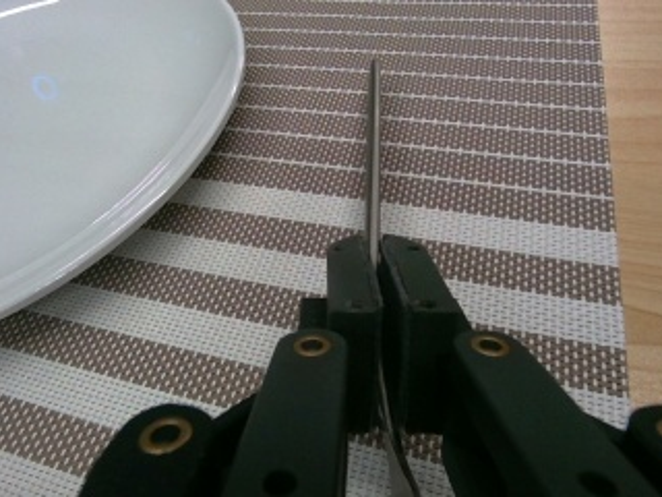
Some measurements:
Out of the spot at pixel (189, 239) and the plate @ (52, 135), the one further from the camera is the plate @ (52, 135).
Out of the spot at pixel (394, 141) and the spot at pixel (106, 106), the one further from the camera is the spot at pixel (106, 106).
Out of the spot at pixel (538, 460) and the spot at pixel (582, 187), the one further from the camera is the spot at pixel (582, 187).
